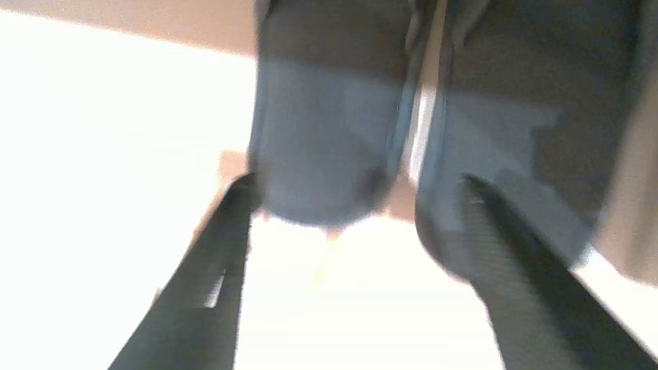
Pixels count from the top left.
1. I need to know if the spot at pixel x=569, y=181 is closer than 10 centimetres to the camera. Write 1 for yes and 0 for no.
0
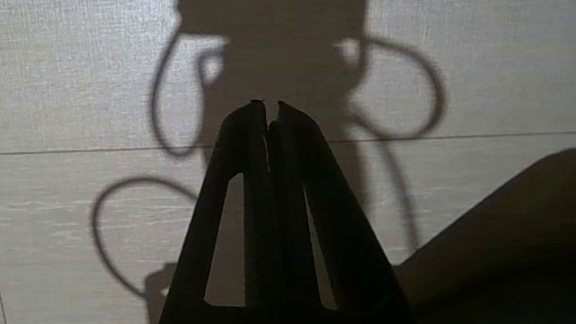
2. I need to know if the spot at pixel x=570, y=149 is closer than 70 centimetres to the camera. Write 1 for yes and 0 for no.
1
